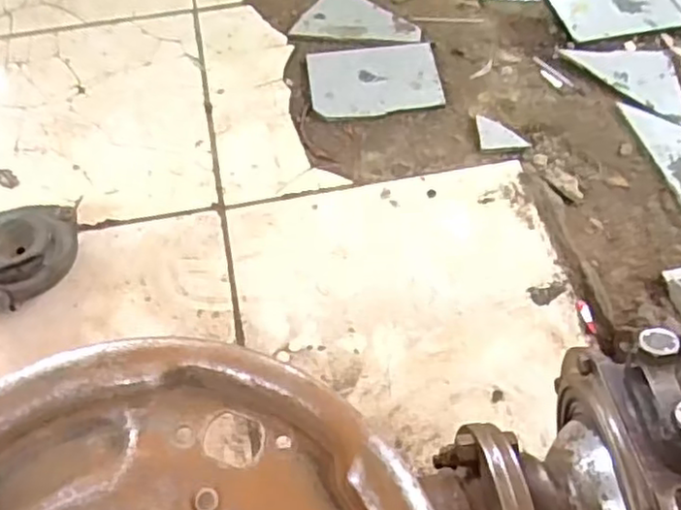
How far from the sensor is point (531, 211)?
33.80 inches

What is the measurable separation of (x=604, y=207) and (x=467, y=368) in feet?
0.96

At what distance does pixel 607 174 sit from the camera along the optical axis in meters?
0.90

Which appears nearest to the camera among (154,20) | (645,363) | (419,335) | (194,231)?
(645,363)

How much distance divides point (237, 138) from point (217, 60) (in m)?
0.15

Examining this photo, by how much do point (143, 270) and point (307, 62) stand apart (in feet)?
1.32

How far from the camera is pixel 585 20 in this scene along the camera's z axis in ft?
3.40

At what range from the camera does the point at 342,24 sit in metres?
1.05

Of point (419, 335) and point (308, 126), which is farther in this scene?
point (308, 126)

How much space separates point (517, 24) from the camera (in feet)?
3.45

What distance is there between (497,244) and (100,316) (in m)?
0.48

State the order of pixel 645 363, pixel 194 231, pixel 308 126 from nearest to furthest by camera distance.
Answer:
pixel 645 363, pixel 194 231, pixel 308 126

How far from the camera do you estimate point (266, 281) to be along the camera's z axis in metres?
0.81

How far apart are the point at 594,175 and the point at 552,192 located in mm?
73

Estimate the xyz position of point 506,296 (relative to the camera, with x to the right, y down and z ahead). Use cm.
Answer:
(19.7, 4.9, 80.2)

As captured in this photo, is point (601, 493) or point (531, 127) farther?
point (531, 127)

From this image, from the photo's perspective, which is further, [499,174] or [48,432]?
[499,174]

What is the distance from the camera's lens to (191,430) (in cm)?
34.6

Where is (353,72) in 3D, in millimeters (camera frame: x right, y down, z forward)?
(19, -268, 993)

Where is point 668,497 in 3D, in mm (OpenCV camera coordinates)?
(146, 108, 302)

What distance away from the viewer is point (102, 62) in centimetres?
101.4

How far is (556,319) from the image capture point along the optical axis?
2.563 feet

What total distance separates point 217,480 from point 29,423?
4.02 inches
